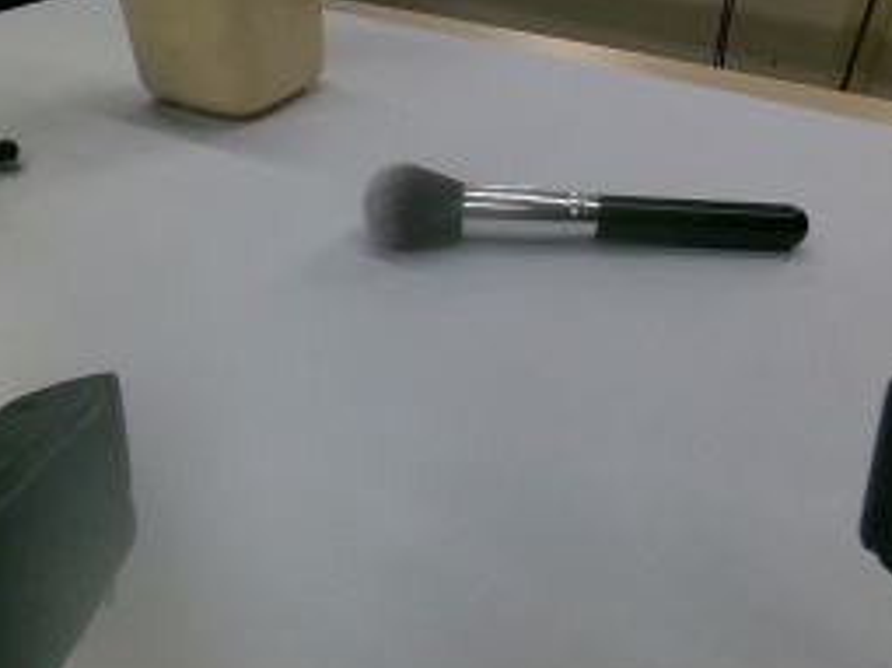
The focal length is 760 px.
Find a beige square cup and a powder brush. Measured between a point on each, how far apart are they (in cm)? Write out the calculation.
Beige square cup: pixel (215, 8), depth: about 34.7 cm
Powder brush: pixel (578, 215), depth: about 28.3 cm
Offset across the image: about 18.7 cm
Depth offset = 34.7 - 28.3 = 6.4 cm
Distance = sqrt(offset across the image^2 + depth offset^2) = sqrt(18.7^2 + 6.4^2) = 19.8 cm
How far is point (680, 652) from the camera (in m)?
0.161
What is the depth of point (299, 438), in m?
0.212
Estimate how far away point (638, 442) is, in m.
0.210
